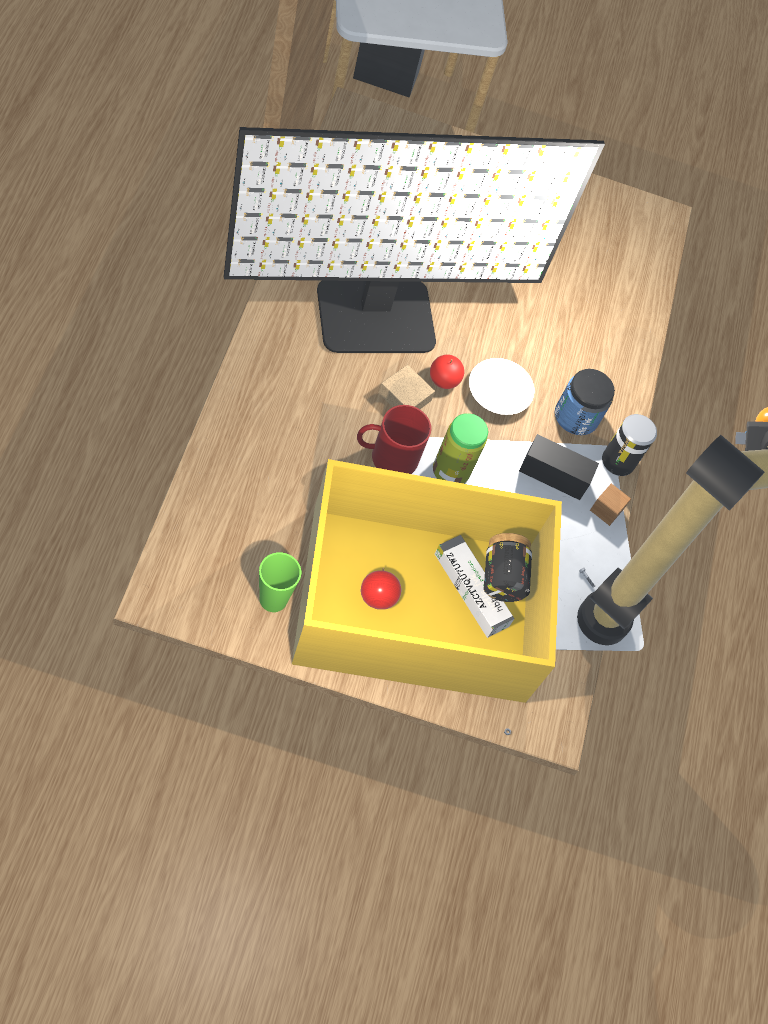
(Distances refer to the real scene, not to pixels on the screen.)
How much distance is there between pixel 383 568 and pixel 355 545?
8.0cm

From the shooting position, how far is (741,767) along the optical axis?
9.669 ft

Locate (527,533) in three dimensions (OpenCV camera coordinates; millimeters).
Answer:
(252, 38, 2241)

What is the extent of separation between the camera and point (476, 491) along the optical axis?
6.994 feet

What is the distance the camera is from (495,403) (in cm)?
242.6

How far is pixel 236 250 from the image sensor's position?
7.350 ft

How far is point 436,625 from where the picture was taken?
2189 mm

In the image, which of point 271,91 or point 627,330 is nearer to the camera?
point 627,330

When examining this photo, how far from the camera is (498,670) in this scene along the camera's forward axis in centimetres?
204.4

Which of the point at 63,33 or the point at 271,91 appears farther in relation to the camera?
the point at 63,33

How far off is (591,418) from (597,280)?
1.290 ft

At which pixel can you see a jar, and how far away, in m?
[584,402], 2.340 m

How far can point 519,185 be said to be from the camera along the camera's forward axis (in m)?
2.178

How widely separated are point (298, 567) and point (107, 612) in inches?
36.21

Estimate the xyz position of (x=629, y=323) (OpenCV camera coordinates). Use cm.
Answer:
(49.6, -38.1, 258.1)

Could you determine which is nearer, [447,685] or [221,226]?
[447,685]

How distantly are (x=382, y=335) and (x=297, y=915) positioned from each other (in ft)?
3.904

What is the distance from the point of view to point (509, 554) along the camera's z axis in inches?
84.44
